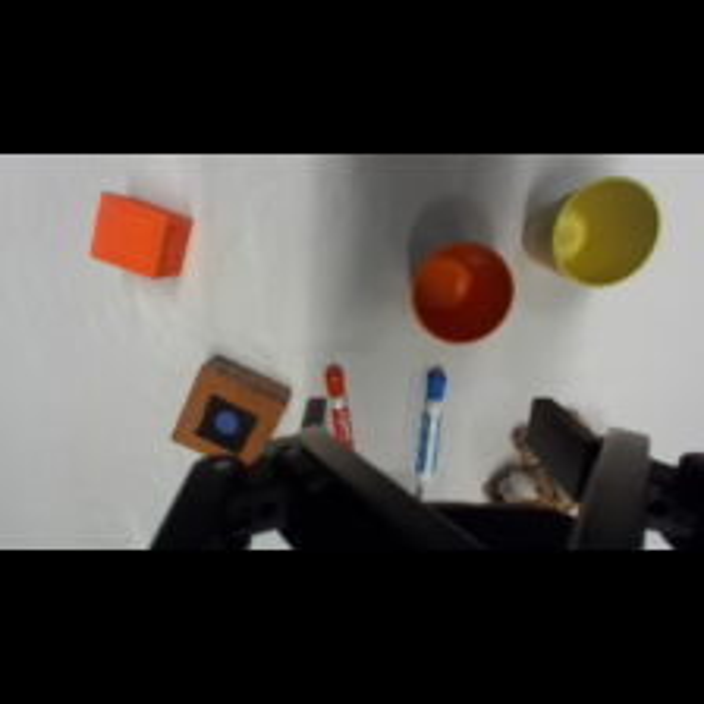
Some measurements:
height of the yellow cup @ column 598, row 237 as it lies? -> 8.2 centimeters
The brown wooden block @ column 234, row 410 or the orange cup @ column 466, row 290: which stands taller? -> the orange cup
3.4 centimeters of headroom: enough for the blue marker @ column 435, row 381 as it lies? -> yes
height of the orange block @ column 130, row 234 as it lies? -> 5.1 centimeters
